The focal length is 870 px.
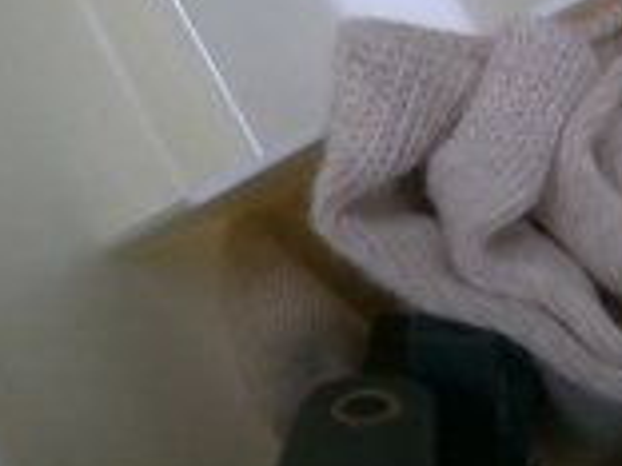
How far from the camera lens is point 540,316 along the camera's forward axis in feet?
0.24

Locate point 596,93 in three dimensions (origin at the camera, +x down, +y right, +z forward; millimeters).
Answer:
(-12, 25, 74)

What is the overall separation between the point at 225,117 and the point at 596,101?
7.3 cm

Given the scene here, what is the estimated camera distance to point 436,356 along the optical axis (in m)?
0.07

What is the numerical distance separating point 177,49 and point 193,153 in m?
0.02

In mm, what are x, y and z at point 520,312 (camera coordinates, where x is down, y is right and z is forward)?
(7, 18, 75)

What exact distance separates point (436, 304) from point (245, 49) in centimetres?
6.9

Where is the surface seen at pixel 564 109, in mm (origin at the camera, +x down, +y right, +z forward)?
(-11, 22, 73)

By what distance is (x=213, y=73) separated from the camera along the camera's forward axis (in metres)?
0.14

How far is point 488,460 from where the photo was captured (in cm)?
7.3

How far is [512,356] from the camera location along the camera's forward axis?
0.247 ft

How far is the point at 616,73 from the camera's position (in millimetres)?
74

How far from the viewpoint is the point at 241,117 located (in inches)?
5.32

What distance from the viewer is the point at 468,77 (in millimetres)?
75

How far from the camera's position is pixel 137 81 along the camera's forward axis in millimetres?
138
